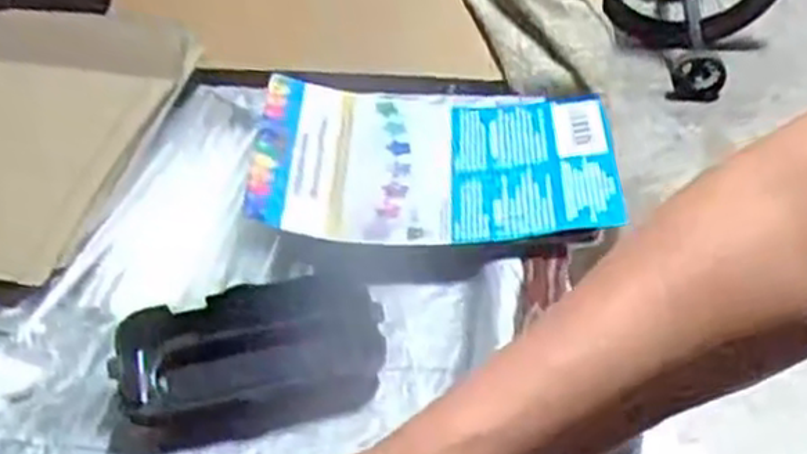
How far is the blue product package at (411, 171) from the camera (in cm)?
50.0
